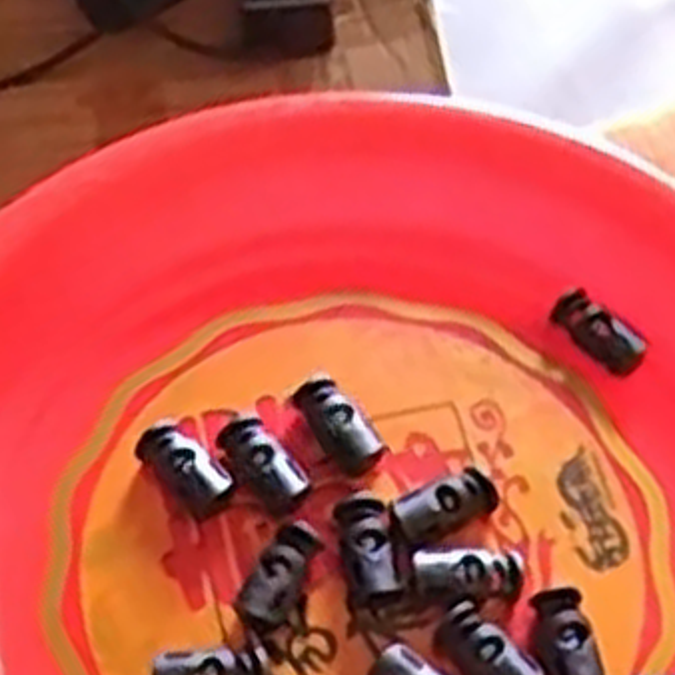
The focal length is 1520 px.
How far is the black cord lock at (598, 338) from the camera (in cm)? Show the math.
Edges: (555, 301), (641, 365)
Real size: about 2.9 cm
Size in pixels = sqrt((641 - 555)^2 + (365 - 301)^2) = 107 px
Distance from the camera = focal length * real size / size in pixels = 1520 * 2.9 / 107 = 41.2 cm
